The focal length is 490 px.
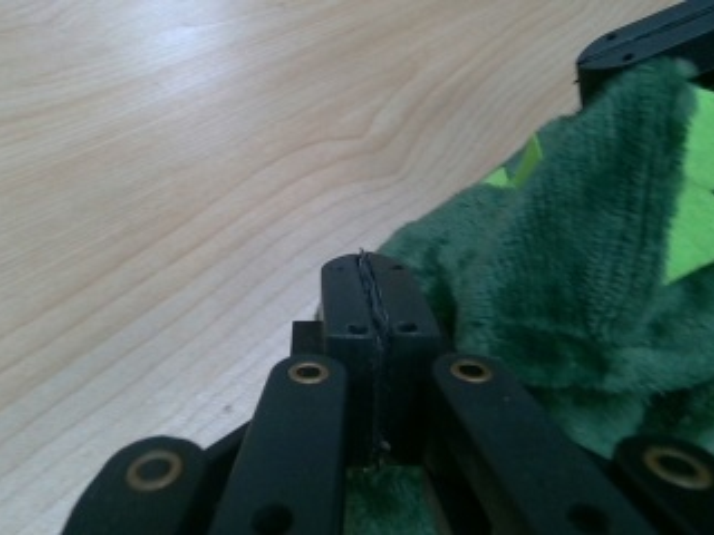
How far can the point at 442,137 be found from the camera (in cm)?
24.3

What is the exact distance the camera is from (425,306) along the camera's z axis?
8.6cm

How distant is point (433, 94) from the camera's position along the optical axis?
25.7 cm

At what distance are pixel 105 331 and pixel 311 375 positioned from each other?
0.12 meters

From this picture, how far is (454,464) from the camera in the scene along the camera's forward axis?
0.07 metres

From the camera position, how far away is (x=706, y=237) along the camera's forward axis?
10.5 centimetres

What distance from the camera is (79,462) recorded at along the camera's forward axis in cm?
13.6

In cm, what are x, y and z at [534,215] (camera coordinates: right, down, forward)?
(3.2, -1.0, 9.3)

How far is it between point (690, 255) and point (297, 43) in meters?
0.21

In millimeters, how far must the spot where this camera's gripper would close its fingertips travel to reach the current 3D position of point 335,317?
32

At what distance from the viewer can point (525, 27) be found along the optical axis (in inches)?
12.15

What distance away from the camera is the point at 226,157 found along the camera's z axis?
0.21 m

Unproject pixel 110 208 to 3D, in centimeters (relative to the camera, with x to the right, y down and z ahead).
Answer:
(-9.6, -2.3, 18.0)

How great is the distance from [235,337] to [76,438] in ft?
0.19

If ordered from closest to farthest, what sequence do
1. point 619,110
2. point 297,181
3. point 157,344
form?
1. point 619,110
2. point 157,344
3. point 297,181

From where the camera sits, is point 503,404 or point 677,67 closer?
point 503,404

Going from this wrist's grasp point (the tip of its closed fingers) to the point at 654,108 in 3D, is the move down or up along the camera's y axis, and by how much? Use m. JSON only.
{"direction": "up", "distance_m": 0.040}

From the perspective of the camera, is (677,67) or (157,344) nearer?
(677,67)

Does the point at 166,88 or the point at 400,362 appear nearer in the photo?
the point at 400,362

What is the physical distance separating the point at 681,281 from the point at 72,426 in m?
0.17

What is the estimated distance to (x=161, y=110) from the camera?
0.690 ft

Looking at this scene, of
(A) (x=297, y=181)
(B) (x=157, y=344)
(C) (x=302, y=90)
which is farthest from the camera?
(C) (x=302, y=90)

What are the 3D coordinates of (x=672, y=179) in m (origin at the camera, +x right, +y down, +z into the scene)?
(0.063, -0.018, 0.103)

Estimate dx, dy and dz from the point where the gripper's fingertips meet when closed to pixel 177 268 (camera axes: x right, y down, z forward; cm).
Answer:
(-6.5, -0.7, 6.0)

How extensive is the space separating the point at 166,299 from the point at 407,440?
0.12 m

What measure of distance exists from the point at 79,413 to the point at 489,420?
133mm

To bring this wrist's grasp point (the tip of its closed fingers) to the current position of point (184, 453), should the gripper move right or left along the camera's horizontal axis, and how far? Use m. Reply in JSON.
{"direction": "left", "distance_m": 0.020}
